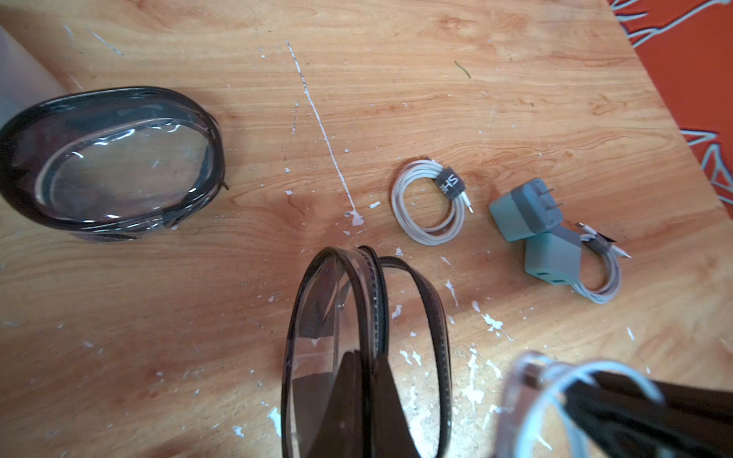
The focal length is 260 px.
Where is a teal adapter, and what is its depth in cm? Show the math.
Position in the image: (525, 212)
Edges: (515, 188), (537, 233)
Span in pixels = √((537 − 515)² + (233 − 188)²) = 50 px
Real span ≈ 4.0 cm
Depth = focal length × real span ÷ span in pixels = 260 × 4.0 ÷ 50 = 20.8 cm
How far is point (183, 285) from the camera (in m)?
0.167
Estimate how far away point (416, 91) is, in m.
0.271
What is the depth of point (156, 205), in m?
0.175
